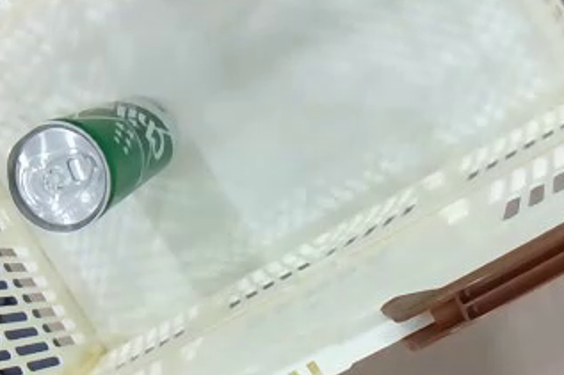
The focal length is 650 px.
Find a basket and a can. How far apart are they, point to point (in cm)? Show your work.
Basket: at (445, 41), depth ≈ 36.5 cm
Can: at (86, 160), depth ≈ 27.5 cm
Difference in the image plane ≈ 20.4 cm
Depth difference = 36.5 - 27.5 = 9.0 cm
Total distance = √(difference in the image plane² + depth difference²) = √(20.4² + 9.0²) = 22.3 cm
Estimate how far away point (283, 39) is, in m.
0.378
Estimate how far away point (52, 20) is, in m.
0.390
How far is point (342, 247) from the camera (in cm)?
36.5
